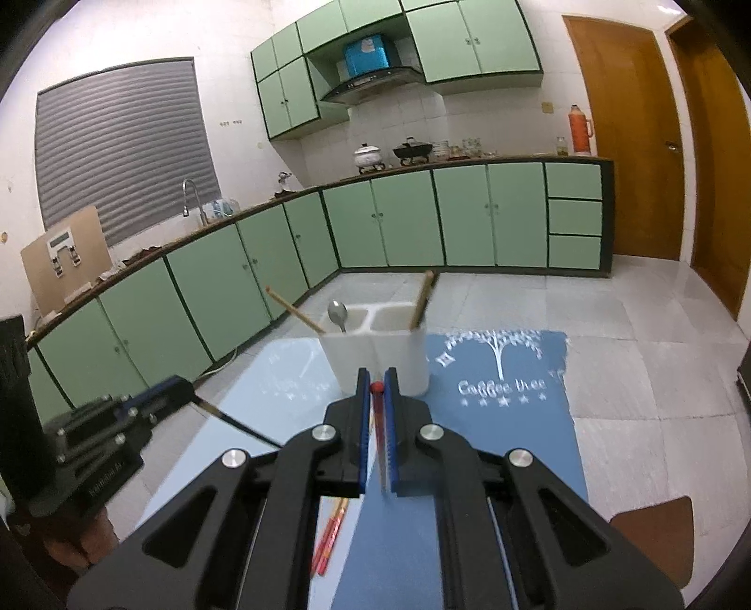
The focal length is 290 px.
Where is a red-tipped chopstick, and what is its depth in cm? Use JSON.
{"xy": [345, 503], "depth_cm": 27.4}
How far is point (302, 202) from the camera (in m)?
2.040
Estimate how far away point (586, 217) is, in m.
1.359
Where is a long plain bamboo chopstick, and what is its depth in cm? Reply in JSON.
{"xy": [421, 306], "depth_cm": 31.8}
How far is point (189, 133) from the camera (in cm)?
157.2
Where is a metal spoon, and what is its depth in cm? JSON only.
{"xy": [337, 312], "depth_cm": 43.6}
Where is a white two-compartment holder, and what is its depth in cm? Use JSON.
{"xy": [379, 339], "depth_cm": 36.7}
